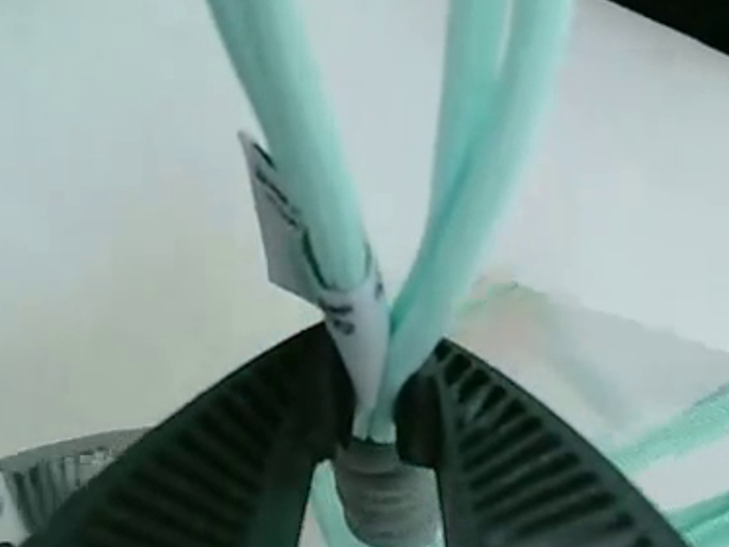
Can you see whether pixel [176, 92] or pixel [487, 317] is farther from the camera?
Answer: Pixel [176, 92]
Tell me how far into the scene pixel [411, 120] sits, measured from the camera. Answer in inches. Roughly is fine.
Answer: Approx. 19 inches
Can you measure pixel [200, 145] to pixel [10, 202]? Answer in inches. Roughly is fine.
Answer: Approx. 4 inches
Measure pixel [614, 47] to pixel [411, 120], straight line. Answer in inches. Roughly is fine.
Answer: Approx. 5 inches
